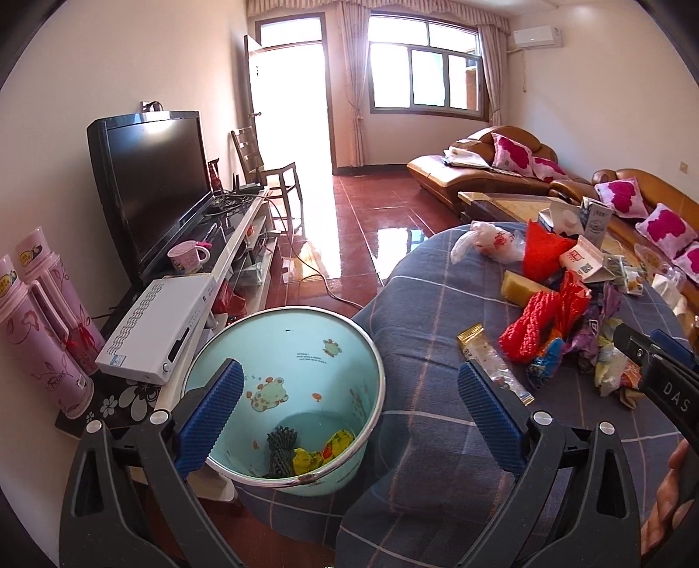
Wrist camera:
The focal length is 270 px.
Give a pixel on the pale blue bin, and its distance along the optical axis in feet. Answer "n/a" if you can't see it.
(350, 350), 1.1ft
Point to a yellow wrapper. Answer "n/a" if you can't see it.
(319, 455)
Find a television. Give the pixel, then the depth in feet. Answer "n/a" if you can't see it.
(153, 184), 2.1ft
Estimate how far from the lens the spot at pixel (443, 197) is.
around 6.8ft
